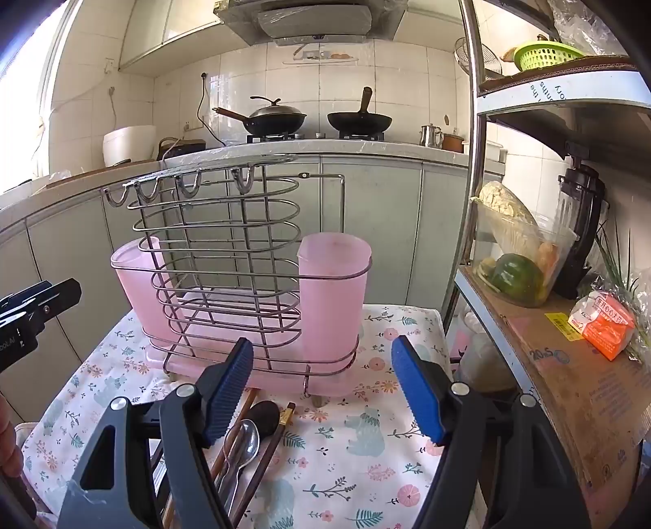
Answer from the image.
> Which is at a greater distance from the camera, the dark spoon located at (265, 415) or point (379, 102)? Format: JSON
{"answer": "point (379, 102)"}
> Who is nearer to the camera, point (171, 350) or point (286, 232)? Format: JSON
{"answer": "point (171, 350)"}
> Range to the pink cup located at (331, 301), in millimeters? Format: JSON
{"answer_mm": 192}
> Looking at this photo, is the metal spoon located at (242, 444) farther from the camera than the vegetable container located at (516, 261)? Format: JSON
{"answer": false}
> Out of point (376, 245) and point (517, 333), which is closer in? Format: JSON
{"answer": "point (517, 333)"}
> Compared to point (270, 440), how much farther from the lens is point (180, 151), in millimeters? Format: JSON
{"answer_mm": 828}
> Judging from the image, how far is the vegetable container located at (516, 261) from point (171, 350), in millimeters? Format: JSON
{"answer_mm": 560}
